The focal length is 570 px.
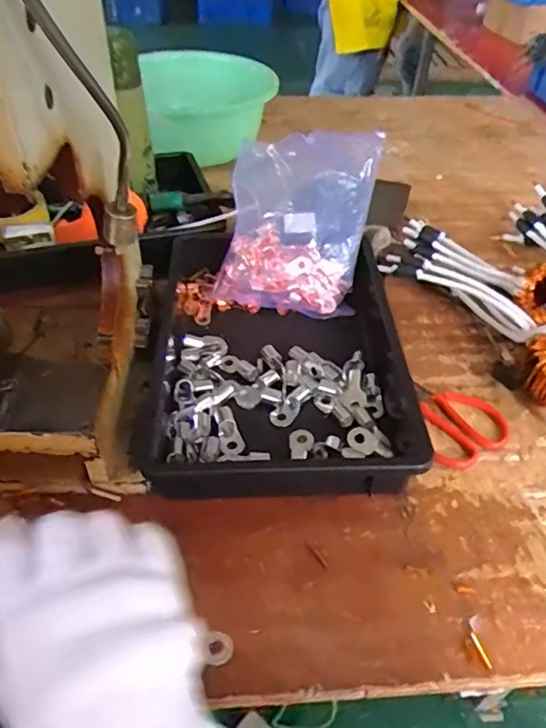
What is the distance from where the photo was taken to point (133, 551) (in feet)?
0.968

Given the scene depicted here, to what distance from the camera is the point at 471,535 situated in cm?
49.8

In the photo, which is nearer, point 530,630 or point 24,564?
point 24,564

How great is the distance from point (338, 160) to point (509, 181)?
0.459 meters

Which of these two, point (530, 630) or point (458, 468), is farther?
point (458, 468)

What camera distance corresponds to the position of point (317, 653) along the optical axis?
1.393 ft

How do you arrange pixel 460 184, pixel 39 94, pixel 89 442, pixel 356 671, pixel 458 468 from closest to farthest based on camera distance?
pixel 39 94 < pixel 356 671 < pixel 89 442 < pixel 458 468 < pixel 460 184

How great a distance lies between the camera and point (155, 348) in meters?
0.620

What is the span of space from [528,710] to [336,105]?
1.224 metres

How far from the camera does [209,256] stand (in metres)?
0.738

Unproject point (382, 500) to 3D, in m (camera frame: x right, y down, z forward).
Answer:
(0.099, 0.124, 0.516)

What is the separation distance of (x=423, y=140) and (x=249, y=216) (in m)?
0.547

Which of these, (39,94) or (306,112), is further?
(306,112)

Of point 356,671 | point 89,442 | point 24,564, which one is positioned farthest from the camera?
point 89,442

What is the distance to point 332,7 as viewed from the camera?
2049mm

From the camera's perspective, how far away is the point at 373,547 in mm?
486

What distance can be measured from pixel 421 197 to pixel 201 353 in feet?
1.731

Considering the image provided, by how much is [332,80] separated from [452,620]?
80.51 inches

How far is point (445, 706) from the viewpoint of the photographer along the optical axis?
3.472 feet

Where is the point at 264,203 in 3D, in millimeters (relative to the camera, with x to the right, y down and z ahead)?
(-11, -203, 720)

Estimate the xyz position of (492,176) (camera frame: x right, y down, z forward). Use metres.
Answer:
(0.386, -0.330, 1.001)

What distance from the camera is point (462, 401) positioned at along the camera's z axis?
60.9 cm

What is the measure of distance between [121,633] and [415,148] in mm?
1034
